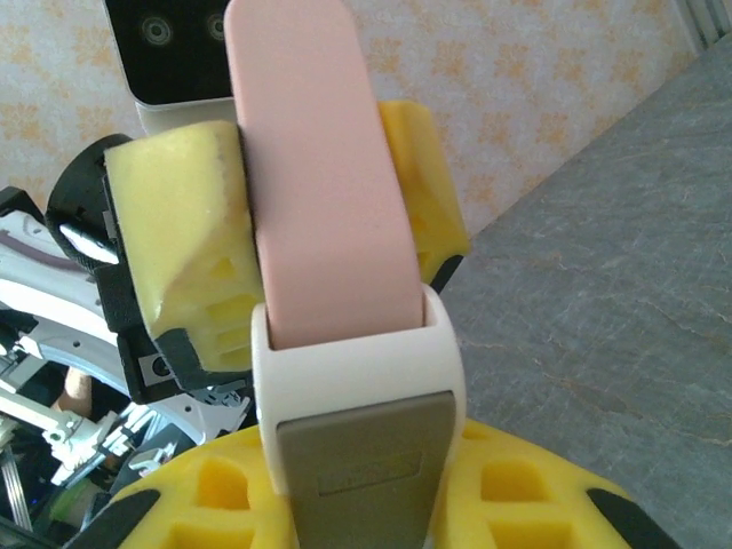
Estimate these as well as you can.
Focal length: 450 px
> Find the depth of the pink lid located at (321, 172). Give it in inches. Round it.
3 in
> Depth reading at the spot at pixel (305, 33) (inches)? Round it.
3 in
> Which one is more in the foreground, the spot at pixel (408, 174) or the spot at pixel (500, 374)?
the spot at pixel (408, 174)
> I'm wondering how far the spot at pixel (589, 199) is from the pink lid located at (321, 172). Give it in inches. Round it.
22 in
> What's the distance between the spot at pixel (482, 400) and the stapler located at (355, 378) (inches)? Round it.
16 in
> Compared with the stapler located at (355, 378), is the spot at pixel (589, 199) closer to the camera? Reply YES or NO.
NO
